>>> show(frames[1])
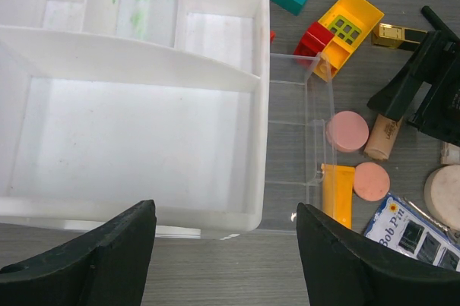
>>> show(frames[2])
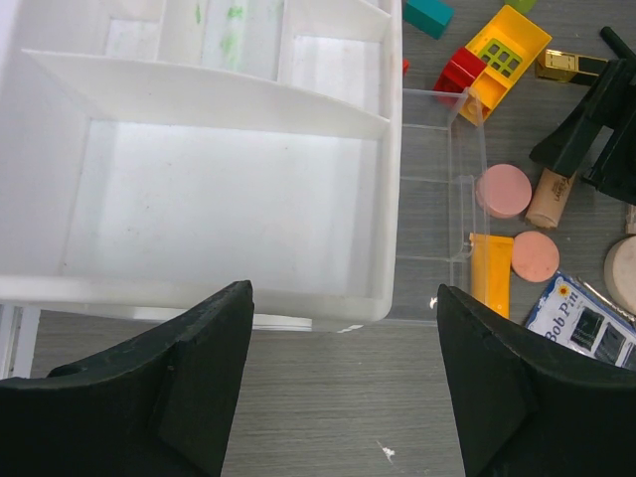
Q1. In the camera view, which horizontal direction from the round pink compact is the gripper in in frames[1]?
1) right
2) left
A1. 2)

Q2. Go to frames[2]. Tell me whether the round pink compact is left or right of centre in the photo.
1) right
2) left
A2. 1)

